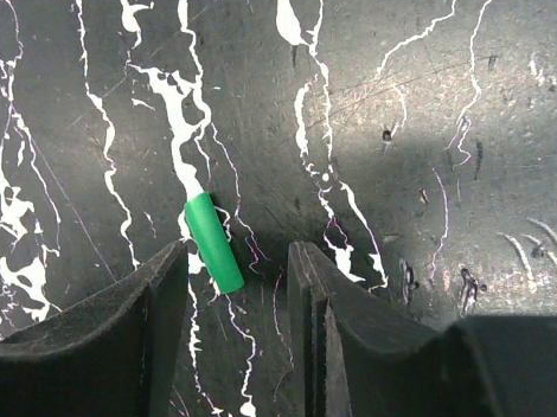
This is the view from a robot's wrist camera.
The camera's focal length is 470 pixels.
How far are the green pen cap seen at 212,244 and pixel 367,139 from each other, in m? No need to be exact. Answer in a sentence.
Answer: From the green pen cap seen at 212,244 to pixel 367,139 it is 0.07 m.
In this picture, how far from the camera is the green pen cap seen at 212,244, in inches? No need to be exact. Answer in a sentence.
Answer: In camera coordinates, the green pen cap seen at 212,244 has a depth of 7 in.
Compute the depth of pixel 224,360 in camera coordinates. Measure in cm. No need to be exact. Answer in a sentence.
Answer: The depth of pixel 224,360 is 21 cm.
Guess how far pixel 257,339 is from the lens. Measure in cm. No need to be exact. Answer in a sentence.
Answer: The camera sees pixel 257,339 at a depth of 20 cm.
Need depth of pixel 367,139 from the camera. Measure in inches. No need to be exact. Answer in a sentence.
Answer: The camera sees pixel 367,139 at a depth of 7 in.
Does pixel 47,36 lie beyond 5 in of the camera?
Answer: yes
